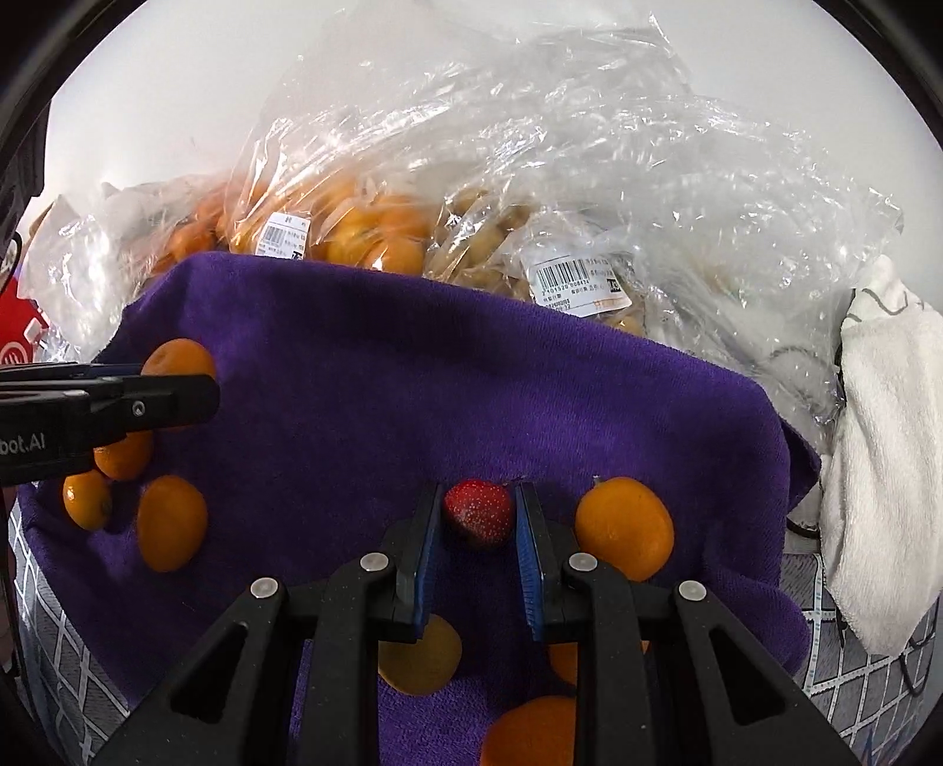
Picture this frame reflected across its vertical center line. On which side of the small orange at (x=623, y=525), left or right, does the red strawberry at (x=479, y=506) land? right
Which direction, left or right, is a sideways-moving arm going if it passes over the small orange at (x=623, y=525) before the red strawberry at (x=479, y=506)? left
